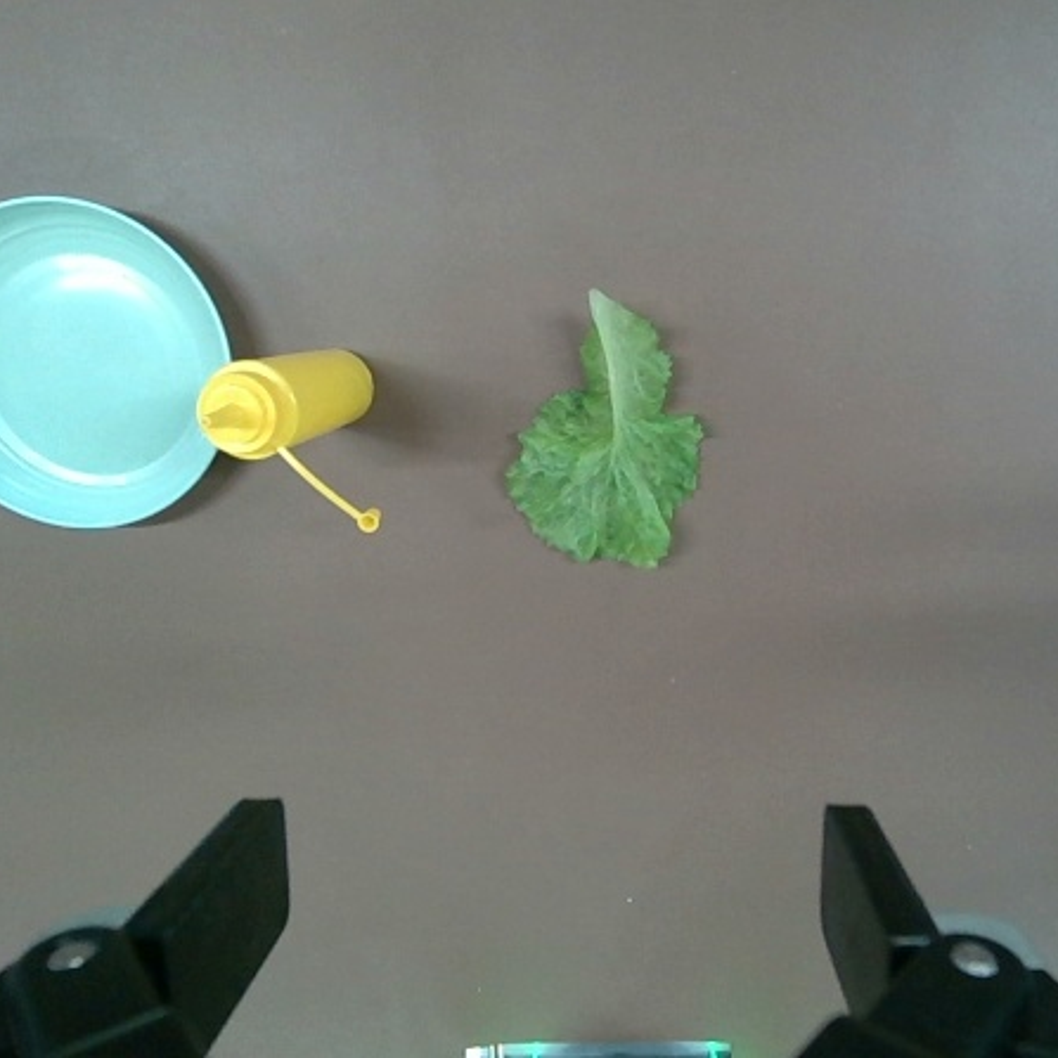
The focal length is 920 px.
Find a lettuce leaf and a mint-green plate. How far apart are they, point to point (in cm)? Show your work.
Lettuce leaf: at (600, 479), depth ≈ 56.9 cm
Mint-green plate: at (62, 337), depth ≈ 56.3 cm
Difference in the image plane ≈ 34.5 cm
Depth difference = 56.9 - 56.3 = 0.6 cm
Straight-line distance = sqrt(difference in the image plane^2 + depth difference^2) = sqrt(34.5^2 + 0.6^2) = 34.5 cm
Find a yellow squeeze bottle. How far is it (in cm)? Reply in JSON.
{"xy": [263, 408], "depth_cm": 42.7}
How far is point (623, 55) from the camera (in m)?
0.531
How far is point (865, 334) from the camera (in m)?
0.563
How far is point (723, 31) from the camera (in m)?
0.527
